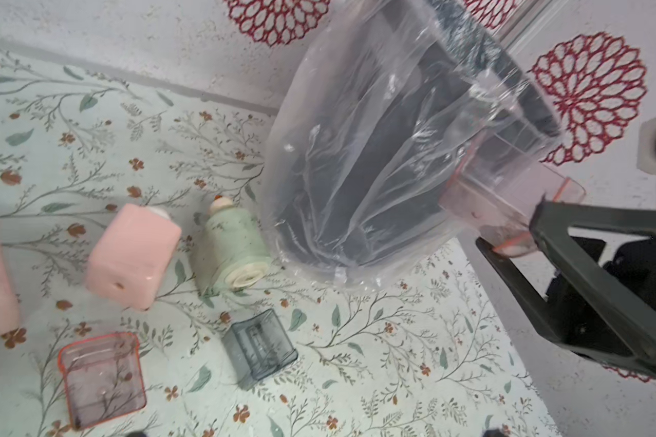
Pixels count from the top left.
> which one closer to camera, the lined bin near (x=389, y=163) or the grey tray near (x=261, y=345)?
the lined bin
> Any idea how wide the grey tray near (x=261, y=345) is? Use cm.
6.9 cm
